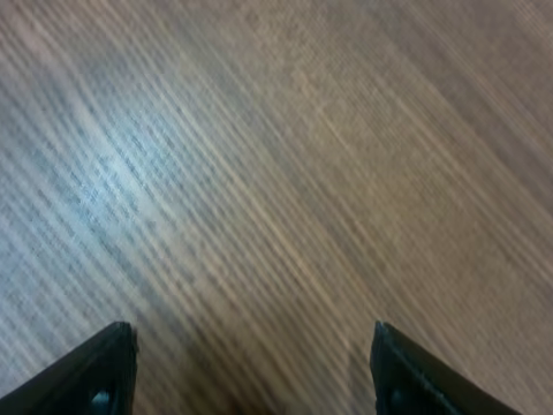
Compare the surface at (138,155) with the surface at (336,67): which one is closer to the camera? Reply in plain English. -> The surface at (138,155) is in front.
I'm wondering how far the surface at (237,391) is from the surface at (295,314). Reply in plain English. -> Just about 27mm.
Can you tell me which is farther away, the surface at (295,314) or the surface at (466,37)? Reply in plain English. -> Probably the surface at (466,37).
